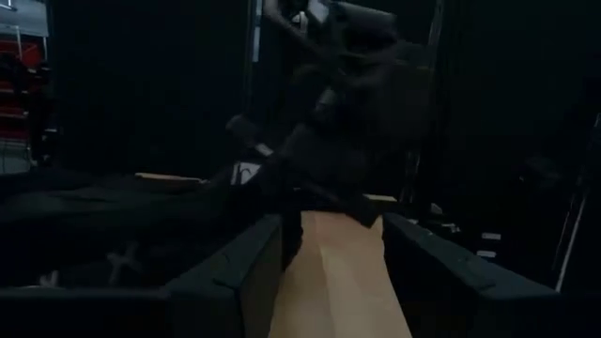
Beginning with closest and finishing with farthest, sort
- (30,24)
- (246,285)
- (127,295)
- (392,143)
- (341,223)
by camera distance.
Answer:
(127,295)
(246,285)
(392,143)
(341,223)
(30,24)

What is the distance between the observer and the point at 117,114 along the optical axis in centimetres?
119.8

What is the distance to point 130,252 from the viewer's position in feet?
1.007

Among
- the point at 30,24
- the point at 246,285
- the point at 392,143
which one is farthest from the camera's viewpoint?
the point at 30,24

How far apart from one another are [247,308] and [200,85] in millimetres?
1208

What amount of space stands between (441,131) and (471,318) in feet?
2.444

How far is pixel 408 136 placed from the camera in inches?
10.14

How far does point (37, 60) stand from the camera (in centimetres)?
262.0

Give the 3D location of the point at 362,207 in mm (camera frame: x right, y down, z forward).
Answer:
(62, 37, 312)

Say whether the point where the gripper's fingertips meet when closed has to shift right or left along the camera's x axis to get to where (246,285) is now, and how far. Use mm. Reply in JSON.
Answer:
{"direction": "left", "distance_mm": 22}

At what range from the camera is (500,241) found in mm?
739

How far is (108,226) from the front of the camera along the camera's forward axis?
12.38 inches

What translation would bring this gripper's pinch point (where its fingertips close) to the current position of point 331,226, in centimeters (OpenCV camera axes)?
(5.0, 9.4, 52.0)

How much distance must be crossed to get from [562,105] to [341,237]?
0.623 m

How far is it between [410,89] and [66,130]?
144.4cm

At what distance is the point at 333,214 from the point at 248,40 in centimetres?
76.0

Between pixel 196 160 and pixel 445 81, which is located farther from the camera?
pixel 196 160

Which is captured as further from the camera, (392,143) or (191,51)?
(191,51)

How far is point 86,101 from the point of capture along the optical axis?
1.198 m

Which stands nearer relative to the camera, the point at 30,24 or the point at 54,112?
the point at 54,112

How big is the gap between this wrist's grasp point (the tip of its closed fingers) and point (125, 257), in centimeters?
27.9

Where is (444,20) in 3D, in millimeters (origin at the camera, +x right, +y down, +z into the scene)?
(328, -351, 696)

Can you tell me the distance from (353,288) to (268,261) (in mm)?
369

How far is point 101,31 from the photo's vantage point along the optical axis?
1.140 m

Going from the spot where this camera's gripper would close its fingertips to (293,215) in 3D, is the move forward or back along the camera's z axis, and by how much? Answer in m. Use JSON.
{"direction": "forward", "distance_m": 0.227}

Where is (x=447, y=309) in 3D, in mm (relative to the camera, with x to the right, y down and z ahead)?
(32, 30, 66)

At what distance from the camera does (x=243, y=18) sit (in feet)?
3.616
